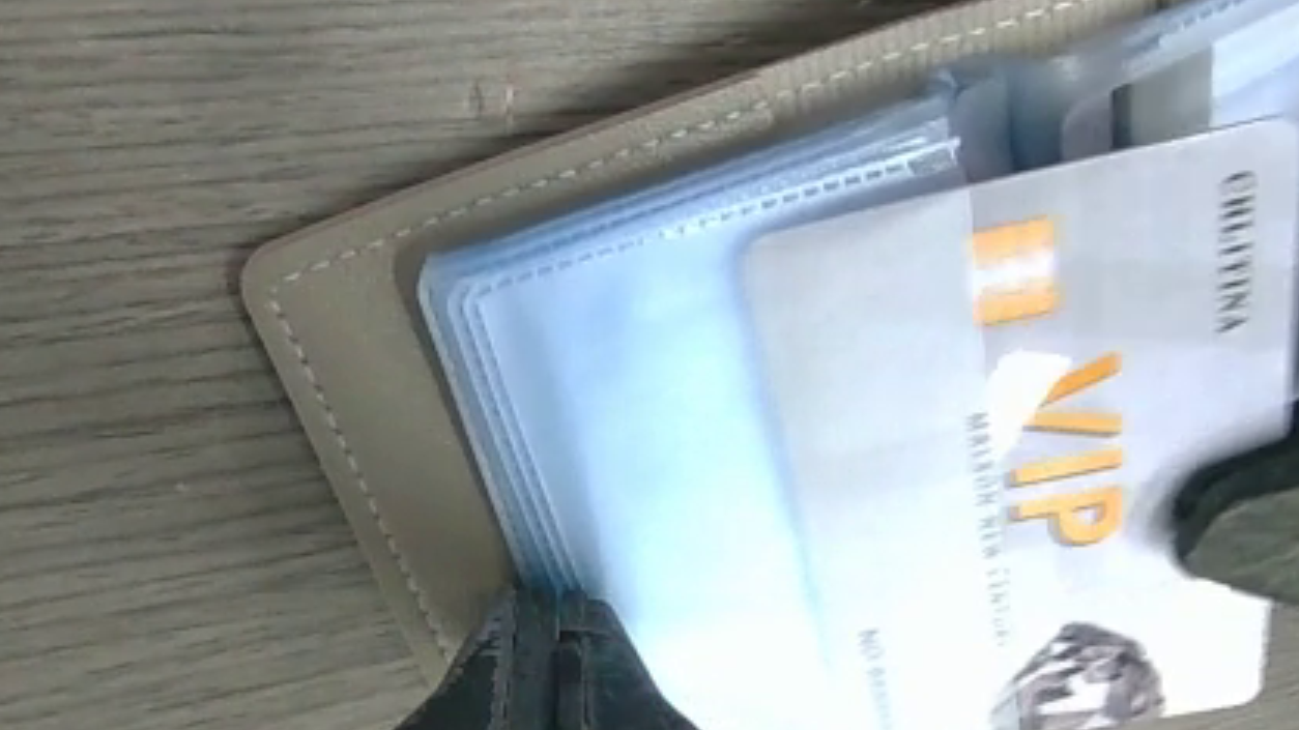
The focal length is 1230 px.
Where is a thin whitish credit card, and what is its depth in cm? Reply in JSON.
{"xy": [1005, 361], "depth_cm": 13.2}
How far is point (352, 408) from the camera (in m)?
0.133
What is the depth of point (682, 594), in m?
0.145
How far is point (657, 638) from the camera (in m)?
0.148
